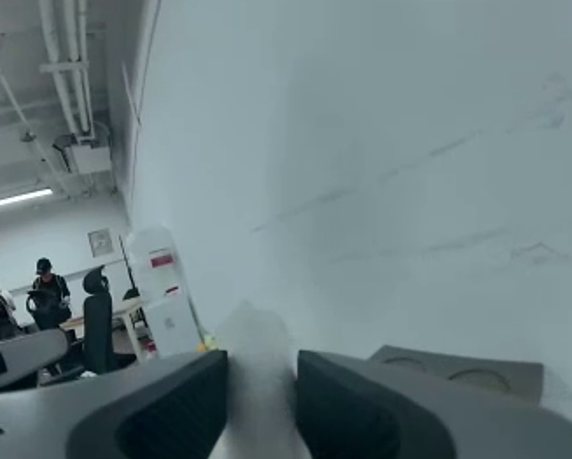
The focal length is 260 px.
1. In this photo, does the drawer at column 471, row 377 lie less than 4 in from the point the shot was taken from? True or false?
False.
2. how far away is the spot at column 231, row 310 from the camera in this shot
37 in.
3. What's the distance from my viewpoint to the spot at column 112, row 44?
Around 71 in.
4. What's the range from the camera to the spot at column 168, row 25?
It's 31 in away.
5. Along the viewing direction, how far away is the spot at column 109, row 53?
Roughly 77 in from the viewpoint.
6. From where this photo was taken, how far away is the spot at column 441, row 354?
13 in or so.
